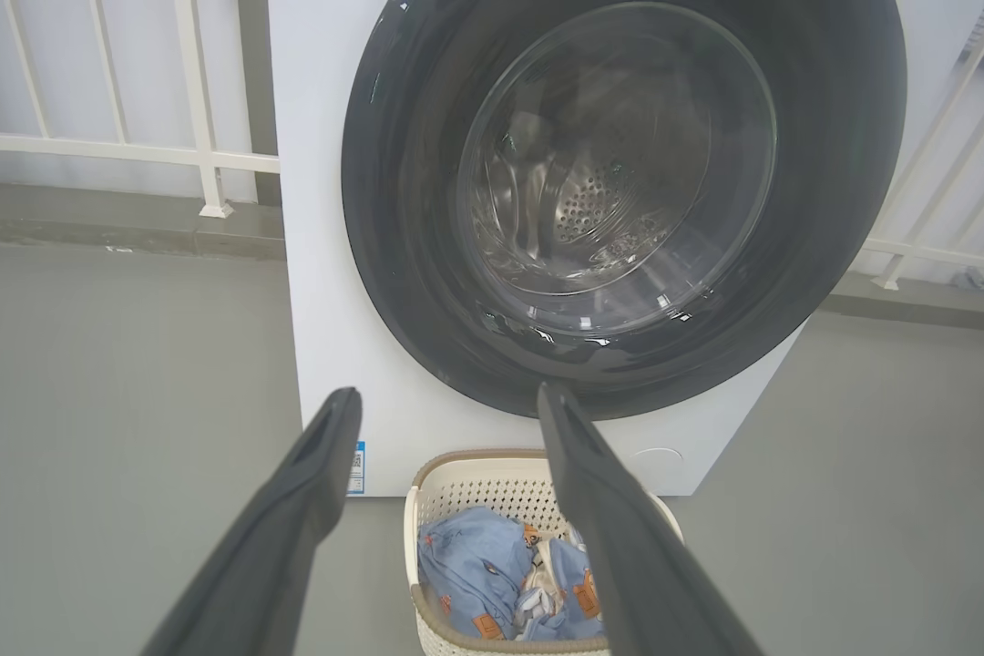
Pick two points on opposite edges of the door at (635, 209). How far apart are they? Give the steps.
Real size ≈ 46.9 cm
Edge pixels: (343, 209), (878, 209)
Size in pixels = 878 − 343 = 535 px
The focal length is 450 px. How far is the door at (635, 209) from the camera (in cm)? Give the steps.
Distance from the camera = focal length × real size ÷ size in pixels = 450 × 46.9 ÷ 535 = 39.4 cm
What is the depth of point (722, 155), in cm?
42.6
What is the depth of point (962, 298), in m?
1.439
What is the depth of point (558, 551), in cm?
51.7
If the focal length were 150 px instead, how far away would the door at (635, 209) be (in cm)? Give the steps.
Distance from the camera = focal length × real size ÷ size in pixels = 150 × 46.9 ÷ 535 = 13.1 cm
